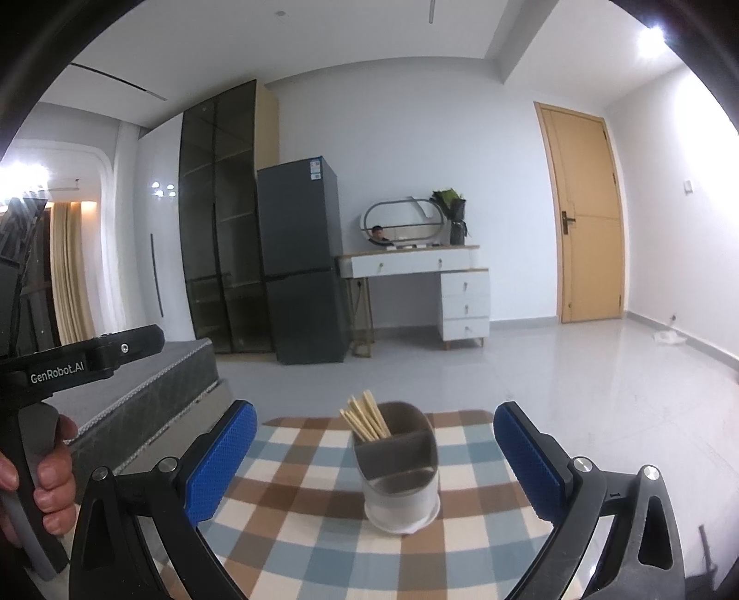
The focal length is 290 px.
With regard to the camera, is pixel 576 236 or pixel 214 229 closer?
pixel 214 229

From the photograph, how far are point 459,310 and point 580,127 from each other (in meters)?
2.291

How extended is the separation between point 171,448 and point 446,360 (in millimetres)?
1579

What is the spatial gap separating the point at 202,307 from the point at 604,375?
2824mm

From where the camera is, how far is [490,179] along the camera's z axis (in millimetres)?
1983

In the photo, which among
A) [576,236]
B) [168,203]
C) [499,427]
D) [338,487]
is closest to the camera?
[499,427]

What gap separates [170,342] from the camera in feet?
3.685

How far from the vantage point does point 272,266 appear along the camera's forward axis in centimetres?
175.1

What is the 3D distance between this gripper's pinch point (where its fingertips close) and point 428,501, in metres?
0.286

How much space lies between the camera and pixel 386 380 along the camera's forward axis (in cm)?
161.1

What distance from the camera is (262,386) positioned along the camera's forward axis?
1.611 metres

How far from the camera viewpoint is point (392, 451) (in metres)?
0.352

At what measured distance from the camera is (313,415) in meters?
1.279

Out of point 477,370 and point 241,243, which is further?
point 241,243

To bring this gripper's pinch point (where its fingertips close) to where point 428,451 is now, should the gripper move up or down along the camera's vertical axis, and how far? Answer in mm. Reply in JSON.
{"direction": "down", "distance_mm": 144}

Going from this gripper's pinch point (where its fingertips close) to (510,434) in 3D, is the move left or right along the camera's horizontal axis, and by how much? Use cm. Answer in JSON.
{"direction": "right", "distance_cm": 4.9}

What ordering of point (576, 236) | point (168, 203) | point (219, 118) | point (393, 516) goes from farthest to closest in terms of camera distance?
1. point (576, 236)
2. point (168, 203)
3. point (219, 118)
4. point (393, 516)

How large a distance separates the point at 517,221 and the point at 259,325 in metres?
2.196

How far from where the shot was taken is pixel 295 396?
1485 mm

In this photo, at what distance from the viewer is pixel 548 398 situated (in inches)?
46.28

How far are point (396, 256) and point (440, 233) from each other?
57.7 cm

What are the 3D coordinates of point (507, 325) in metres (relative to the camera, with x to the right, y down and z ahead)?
(1.115, 0.040, 2.252)

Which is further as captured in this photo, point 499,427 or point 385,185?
point 385,185

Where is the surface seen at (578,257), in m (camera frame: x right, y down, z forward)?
(1.825, -0.573, 2.066)

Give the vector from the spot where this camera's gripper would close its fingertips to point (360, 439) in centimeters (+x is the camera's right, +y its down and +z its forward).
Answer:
(-2.2, 12.0, 22.4)

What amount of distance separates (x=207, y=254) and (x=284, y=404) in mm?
1318

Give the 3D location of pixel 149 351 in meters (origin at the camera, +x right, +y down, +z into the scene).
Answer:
(-0.133, 0.018, 0.127)
